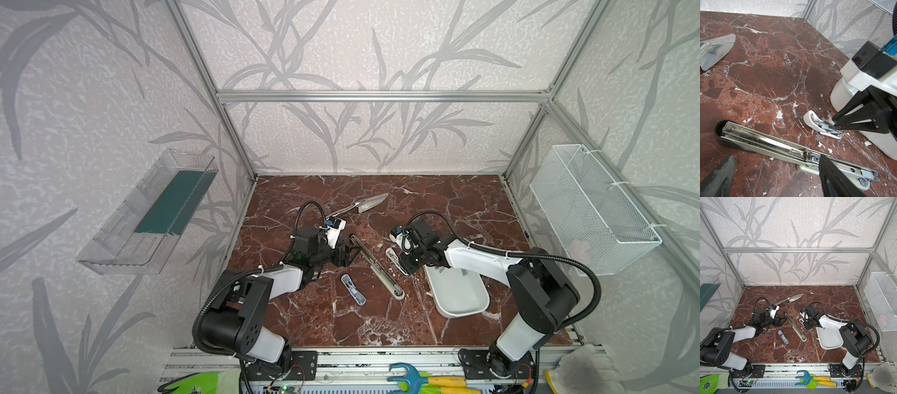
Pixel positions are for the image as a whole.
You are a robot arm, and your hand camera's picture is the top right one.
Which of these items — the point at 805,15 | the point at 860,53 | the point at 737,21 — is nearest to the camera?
the point at 860,53

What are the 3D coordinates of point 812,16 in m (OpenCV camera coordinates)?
(0.080, -0.481, 0.725)

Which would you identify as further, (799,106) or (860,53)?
(799,106)

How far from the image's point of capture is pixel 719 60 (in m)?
0.217

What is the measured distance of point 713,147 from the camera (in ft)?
0.446

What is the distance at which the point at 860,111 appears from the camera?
0.207 m

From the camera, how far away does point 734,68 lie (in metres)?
0.228

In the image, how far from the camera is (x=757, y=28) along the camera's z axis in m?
0.369

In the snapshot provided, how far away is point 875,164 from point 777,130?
244 mm

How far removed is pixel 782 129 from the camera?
210 mm

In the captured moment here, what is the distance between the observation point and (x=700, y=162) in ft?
0.397

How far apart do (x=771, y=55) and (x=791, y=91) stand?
0.129 meters

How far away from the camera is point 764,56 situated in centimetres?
30.3

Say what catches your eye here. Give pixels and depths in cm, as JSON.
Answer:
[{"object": "long beige stapler", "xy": [773, 148], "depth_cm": 15.9}, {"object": "white stapler", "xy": [818, 122], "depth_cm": 24.4}]

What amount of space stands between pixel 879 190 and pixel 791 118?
0.217 meters

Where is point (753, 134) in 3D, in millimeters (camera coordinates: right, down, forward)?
(-66, 49, 151)

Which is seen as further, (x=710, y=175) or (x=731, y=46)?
(x=731, y=46)

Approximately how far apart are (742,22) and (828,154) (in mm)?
436
